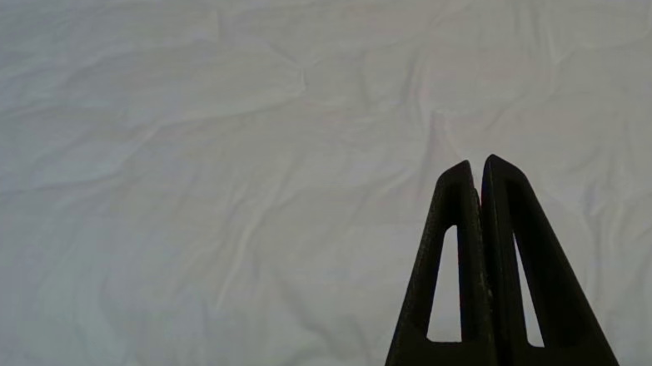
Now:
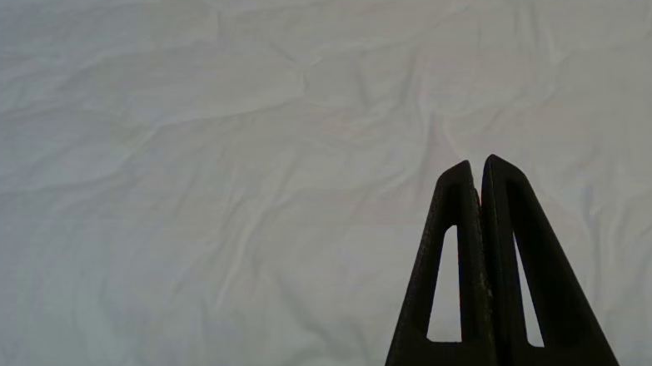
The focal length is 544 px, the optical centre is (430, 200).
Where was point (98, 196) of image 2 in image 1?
[99, 195]
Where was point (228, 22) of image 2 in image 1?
[229, 22]
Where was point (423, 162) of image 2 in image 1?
[424, 162]
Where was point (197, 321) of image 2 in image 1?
[198, 320]
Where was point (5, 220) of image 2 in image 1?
[5, 219]
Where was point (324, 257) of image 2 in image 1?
[325, 256]
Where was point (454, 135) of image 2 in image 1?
[455, 134]
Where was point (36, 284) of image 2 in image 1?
[36, 284]
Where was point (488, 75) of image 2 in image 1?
[489, 74]
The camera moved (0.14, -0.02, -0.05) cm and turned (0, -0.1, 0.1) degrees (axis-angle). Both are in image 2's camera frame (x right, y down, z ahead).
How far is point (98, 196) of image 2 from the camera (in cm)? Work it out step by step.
In image 1: (99, 195)
Lens distortion: small
With the camera's turn undone = (99, 195) rotated by (0, 0.1, -0.1) degrees = (100, 196)
Shift in x = 100 − 98 = 2 px, too small to triangulate
Depth ≈ 50.6 cm
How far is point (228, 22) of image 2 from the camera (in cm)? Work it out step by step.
In image 1: (229, 22)
Lens distortion: small
With the camera's turn undone = (229, 22) rotated by (0, 0.1, -0.1) degrees = (230, 22)
Shift in x = 230 − 228 = 2 px, too small to triangulate
Depth ≈ 77.6 cm
